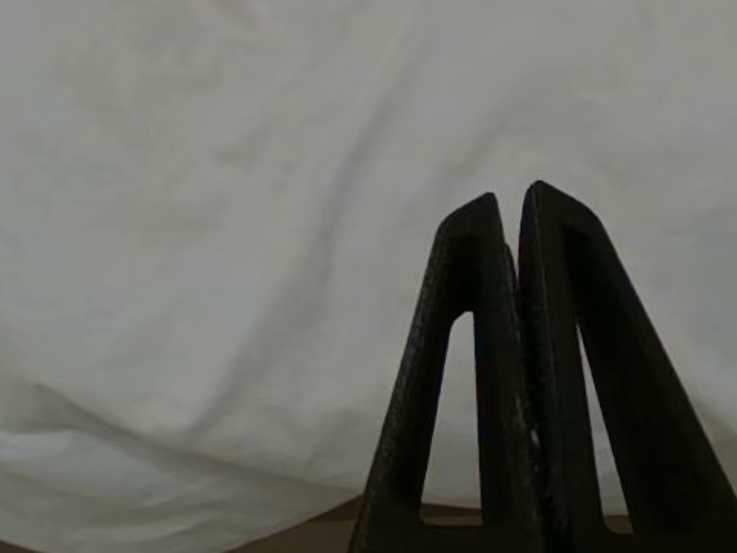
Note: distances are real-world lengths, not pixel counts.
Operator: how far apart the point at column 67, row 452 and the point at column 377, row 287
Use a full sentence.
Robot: Measured in 3D, the distance from the point at column 67, row 452 to the point at column 377, row 287 is 0.145 m.
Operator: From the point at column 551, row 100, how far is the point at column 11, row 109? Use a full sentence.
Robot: distance from the point at column 551, row 100 to the point at column 11, row 109 is roughly 0.229 m
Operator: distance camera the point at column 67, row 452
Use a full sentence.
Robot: Along the camera's viewing axis, the point at column 67, row 452 is 0.412 m out.
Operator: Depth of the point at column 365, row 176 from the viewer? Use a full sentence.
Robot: Seen from the camera, the point at column 365, row 176 lies at a depth of 0.401 m.
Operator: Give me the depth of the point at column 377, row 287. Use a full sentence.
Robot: Relative to the camera, the point at column 377, row 287 sits at a depth of 0.388 m.
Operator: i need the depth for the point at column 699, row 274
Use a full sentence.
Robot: The point at column 699, row 274 sits 0.377 m from the camera.
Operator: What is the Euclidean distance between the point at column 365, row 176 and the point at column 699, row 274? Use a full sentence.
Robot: The vector from the point at column 365, row 176 to the point at column 699, row 274 has a length of 0.138 m.
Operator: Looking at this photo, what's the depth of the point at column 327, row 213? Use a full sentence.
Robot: Looking through the camera, the point at column 327, row 213 is about 0.399 m away.
